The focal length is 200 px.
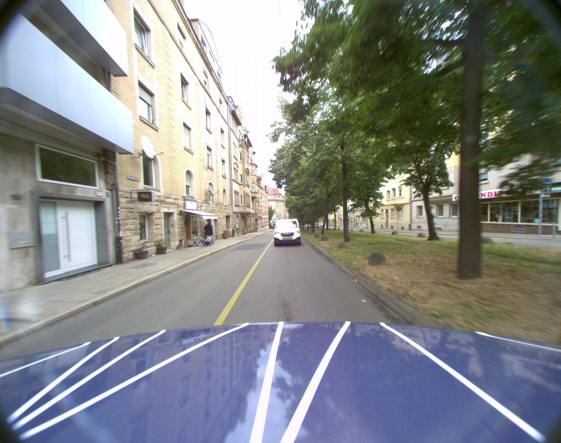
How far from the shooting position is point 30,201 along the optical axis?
5055 millimetres

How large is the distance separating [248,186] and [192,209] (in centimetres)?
1689

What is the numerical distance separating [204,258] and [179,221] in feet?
13.3

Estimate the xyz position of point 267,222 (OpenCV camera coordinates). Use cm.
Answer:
(-426, -31, 6094)

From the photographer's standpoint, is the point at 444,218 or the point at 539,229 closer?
the point at 539,229

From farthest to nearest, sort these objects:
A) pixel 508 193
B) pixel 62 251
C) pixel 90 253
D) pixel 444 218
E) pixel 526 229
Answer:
pixel 444 218 > pixel 526 229 > pixel 90 253 > pixel 62 251 > pixel 508 193

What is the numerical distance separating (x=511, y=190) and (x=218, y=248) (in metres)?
13.2

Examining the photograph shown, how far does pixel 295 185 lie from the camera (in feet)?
71.8

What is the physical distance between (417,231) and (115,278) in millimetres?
30762

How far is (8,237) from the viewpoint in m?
4.70

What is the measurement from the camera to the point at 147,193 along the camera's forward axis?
27.3 ft

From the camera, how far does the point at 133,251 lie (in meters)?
8.61

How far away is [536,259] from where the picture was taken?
602 centimetres

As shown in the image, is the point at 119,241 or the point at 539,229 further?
the point at 539,229

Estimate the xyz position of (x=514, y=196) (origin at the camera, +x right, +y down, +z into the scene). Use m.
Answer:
(3.99, -0.47, 3.37)

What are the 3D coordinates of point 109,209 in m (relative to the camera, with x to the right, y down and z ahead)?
(-6.55, -0.55, 7.52)

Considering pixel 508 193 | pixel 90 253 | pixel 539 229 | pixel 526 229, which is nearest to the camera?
pixel 508 193

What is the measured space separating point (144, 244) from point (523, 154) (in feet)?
38.1

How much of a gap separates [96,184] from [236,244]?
10.3 meters

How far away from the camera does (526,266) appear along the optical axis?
5432mm

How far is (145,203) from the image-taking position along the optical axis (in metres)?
8.31

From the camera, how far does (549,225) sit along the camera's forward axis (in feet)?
44.7

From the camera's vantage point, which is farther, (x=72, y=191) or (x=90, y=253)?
(x=90, y=253)
